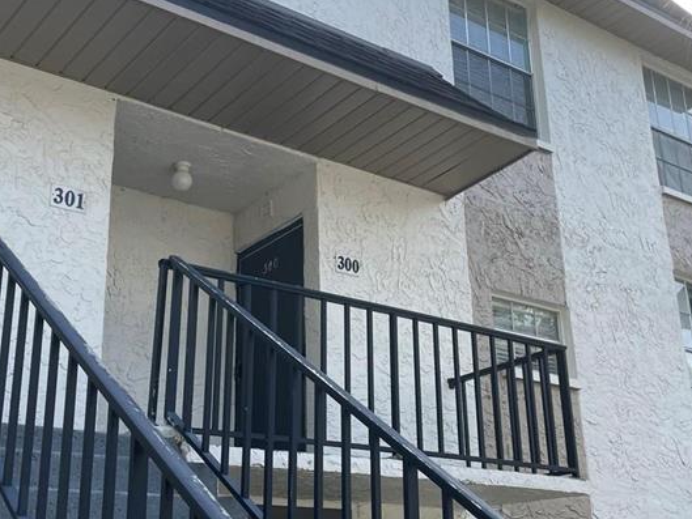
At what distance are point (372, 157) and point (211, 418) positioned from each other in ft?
9.65

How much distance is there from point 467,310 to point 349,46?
8.01 feet

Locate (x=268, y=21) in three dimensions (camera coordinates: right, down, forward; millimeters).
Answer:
(-511, -1584, 6423)

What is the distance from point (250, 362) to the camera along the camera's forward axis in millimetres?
4410

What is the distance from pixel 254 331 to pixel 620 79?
297 inches

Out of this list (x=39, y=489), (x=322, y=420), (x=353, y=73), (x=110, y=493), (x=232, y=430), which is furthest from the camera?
(x=353, y=73)

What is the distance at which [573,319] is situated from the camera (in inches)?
348

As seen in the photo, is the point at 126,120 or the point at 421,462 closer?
the point at 421,462

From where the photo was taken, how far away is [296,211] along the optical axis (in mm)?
7728

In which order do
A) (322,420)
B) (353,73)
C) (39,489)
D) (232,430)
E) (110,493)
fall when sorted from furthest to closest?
(353,73), (232,430), (322,420), (39,489), (110,493)

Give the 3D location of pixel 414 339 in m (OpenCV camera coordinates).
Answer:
(0.42, 0.49, 5.93)

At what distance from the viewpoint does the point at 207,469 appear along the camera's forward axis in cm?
480

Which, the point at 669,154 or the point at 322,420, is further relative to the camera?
the point at 669,154

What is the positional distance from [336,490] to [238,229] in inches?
110

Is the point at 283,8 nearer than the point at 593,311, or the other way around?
the point at 283,8

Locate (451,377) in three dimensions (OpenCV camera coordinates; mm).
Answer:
(856, 950, 7705)

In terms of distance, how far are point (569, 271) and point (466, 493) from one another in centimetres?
604

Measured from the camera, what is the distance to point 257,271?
8.08 m

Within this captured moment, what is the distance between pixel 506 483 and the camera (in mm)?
6461

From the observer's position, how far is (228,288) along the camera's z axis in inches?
325

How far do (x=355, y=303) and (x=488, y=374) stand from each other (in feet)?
6.81

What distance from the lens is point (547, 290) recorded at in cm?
880

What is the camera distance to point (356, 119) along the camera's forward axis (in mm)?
7063
